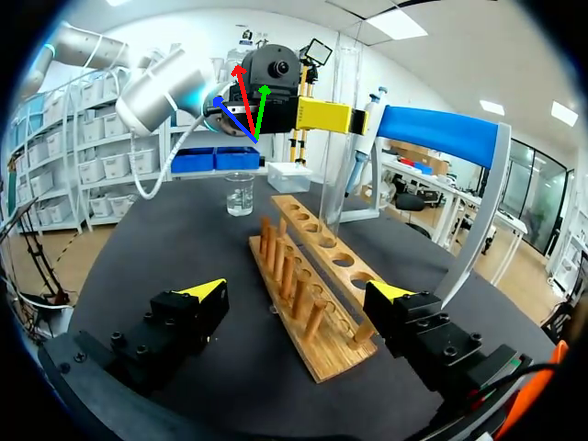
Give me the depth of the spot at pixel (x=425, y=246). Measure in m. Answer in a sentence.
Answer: The spot at pixel (x=425, y=246) sits about 0.359 meters away.
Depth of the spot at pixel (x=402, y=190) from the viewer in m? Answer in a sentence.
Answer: The spot at pixel (x=402, y=190) sits about 2.860 meters away.
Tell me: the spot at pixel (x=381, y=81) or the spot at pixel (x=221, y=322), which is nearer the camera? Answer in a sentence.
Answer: That's the spot at pixel (x=221, y=322).
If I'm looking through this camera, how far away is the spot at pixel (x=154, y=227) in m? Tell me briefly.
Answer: 0.321 meters, roughly.
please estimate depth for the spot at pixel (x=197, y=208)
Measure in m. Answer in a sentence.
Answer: The depth is 0.422 meters.
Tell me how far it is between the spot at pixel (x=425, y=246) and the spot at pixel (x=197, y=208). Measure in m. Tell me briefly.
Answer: 0.538 meters
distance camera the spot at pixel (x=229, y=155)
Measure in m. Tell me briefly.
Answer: Around 1.575 meters.
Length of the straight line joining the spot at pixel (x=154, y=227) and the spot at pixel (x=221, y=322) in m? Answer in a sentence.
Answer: It's about 0.273 meters.
